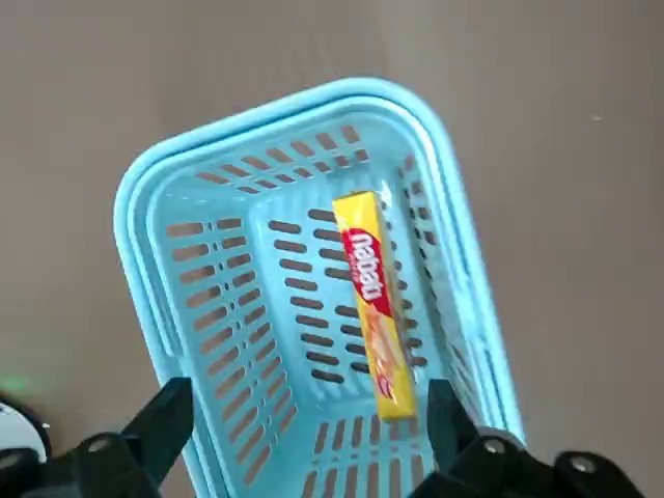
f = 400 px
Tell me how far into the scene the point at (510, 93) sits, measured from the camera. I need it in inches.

approximately 15.6 inches

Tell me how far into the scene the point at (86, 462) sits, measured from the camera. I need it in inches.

approximately 3.5 inches

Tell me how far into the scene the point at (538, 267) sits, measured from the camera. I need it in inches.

approximately 16.2 inches

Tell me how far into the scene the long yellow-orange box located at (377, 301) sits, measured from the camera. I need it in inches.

approximately 13.4 inches

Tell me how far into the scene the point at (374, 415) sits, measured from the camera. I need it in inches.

approximately 16.9 inches

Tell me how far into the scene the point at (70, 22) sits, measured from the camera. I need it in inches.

approximately 18.0 inches

